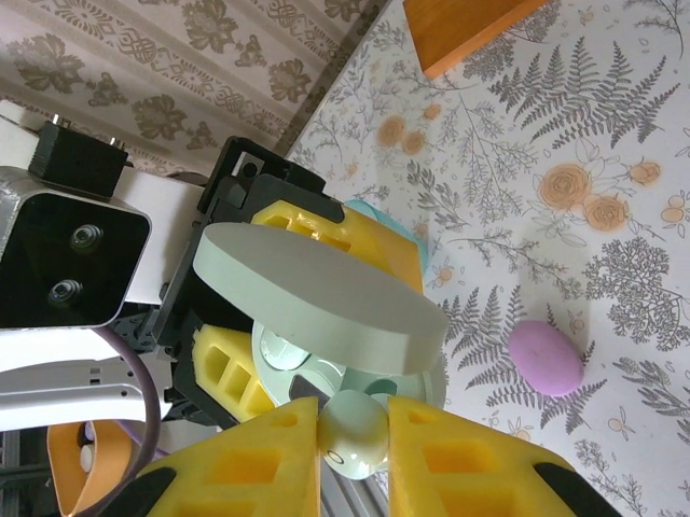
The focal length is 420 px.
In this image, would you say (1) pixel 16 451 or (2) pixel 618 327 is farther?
(1) pixel 16 451

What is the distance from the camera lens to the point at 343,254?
9.4cm

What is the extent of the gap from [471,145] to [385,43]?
218 millimetres

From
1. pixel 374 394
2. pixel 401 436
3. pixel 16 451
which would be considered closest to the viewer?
pixel 401 436

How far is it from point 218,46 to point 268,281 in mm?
593

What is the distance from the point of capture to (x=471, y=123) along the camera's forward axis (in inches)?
16.95

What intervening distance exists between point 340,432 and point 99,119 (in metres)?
0.607

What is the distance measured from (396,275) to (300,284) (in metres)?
0.050

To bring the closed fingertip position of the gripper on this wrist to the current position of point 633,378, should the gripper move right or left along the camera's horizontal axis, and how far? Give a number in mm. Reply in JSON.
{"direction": "right", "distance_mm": 201}

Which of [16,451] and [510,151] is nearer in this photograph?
[510,151]

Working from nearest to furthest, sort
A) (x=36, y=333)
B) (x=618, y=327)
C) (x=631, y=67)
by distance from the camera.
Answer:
(x=36, y=333) → (x=618, y=327) → (x=631, y=67)

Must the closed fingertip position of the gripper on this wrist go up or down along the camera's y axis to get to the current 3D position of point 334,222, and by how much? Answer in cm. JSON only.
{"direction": "up", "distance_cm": 4.6}

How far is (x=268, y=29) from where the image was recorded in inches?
22.88

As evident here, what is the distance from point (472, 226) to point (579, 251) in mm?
98

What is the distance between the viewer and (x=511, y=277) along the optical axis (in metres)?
0.368

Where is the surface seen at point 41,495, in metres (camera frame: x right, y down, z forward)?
(-2.097, 1.628, 2.851)

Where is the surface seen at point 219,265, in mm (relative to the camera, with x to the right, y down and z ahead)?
(-25, 1, 81)

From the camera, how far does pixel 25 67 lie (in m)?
0.477

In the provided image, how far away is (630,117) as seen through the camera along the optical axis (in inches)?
13.14

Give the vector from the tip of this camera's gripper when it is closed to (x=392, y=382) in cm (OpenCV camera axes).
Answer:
(0.9, -0.7, 0.3)

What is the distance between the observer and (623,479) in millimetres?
286

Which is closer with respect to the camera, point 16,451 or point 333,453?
point 333,453

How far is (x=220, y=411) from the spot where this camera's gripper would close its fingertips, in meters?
0.062

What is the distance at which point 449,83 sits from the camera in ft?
1.513

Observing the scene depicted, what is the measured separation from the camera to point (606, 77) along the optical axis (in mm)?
353

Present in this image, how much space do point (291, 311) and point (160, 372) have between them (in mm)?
395

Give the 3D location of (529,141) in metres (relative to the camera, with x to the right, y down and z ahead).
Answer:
(0.167, -0.107, 0.385)
